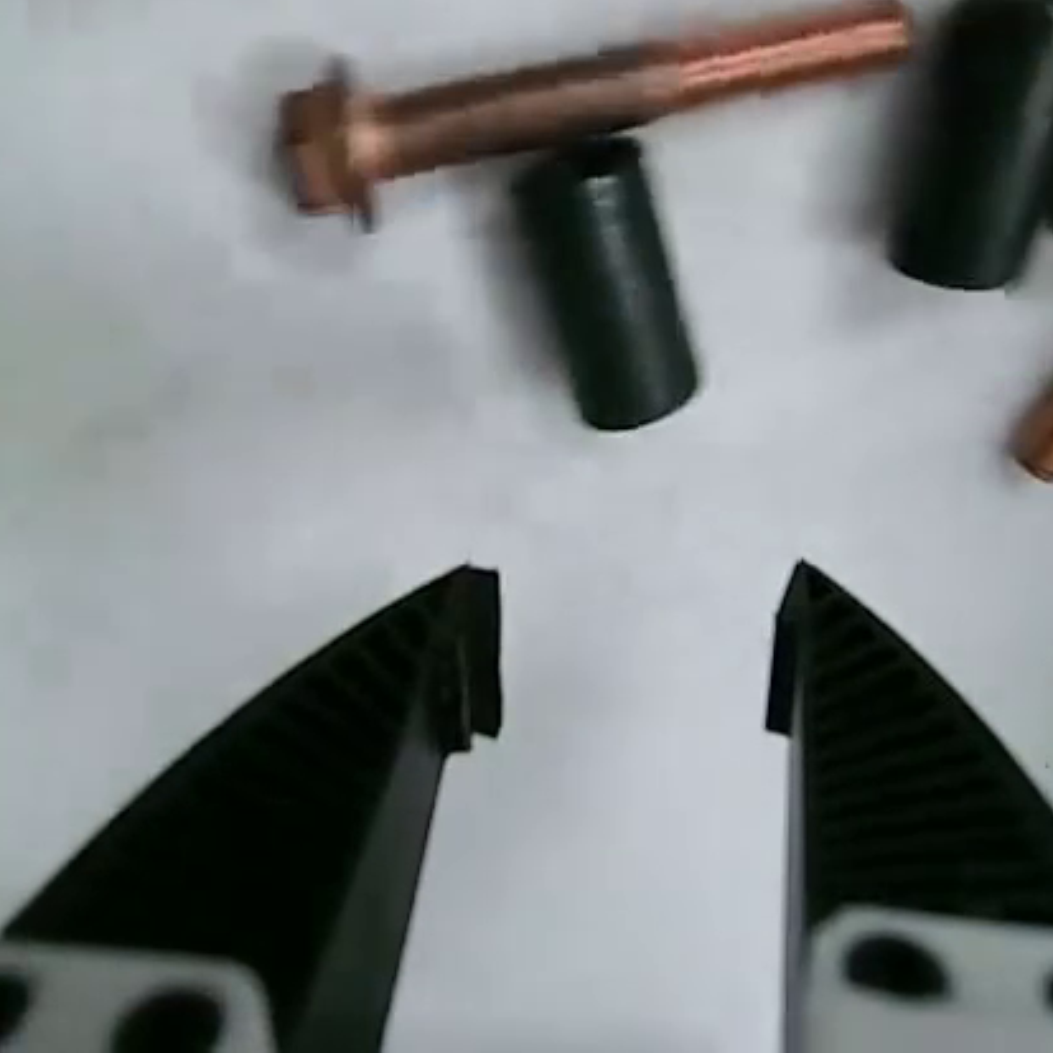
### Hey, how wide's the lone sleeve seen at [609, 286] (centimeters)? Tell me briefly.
The width across the lone sleeve seen at [609, 286] works out to 1.7 centimeters.

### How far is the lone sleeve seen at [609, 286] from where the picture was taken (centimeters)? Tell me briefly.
The distance from the camera to the lone sleeve seen at [609, 286] is 14.3 centimeters.

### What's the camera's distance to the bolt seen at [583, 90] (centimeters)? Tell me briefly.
The bolt seen at [583, 90] has a depth from the camera of 13.4 centimeters.

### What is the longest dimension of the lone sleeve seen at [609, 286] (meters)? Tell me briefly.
Judging from the image, the lone sleeve seen at [609, 286] is about 0.037 meters long.

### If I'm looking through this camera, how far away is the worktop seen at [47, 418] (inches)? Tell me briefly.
The worktop seen at [47, 418] has a depth from the camera of 6.6 inches.

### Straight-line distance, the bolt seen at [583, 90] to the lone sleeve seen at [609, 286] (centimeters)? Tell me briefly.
From the bolt seen at [583, 90] to the lone sleeve seen at [609, 286] it is 2.4 centimeters.

